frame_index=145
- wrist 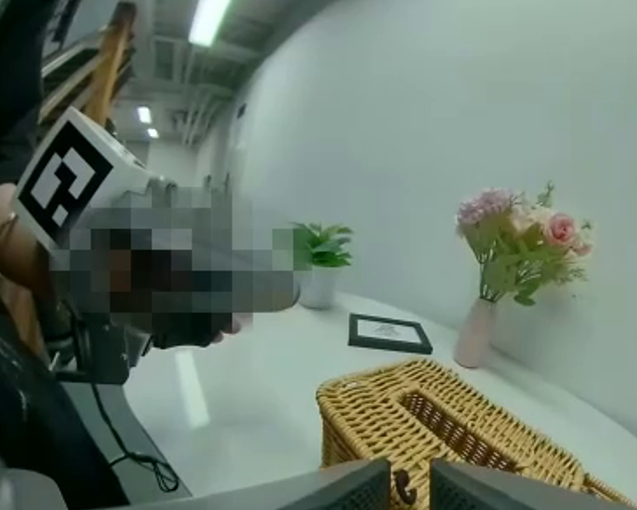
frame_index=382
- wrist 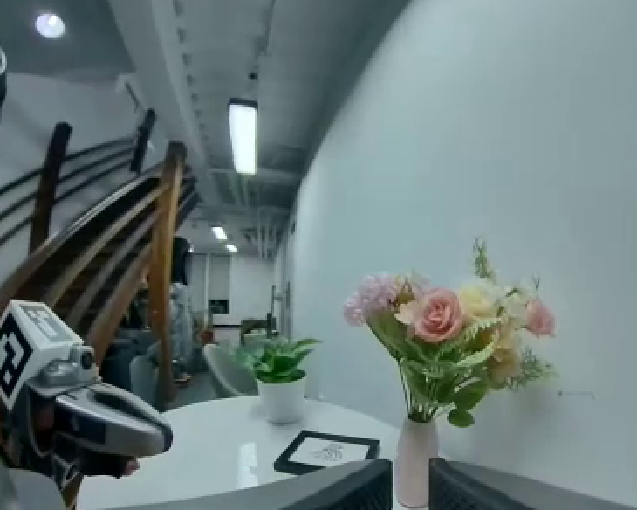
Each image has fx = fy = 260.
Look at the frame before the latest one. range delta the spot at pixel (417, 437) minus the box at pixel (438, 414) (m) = -0.027
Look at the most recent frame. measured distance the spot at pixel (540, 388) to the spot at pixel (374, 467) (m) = 0.303
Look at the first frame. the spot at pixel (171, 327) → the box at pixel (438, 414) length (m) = 0.213
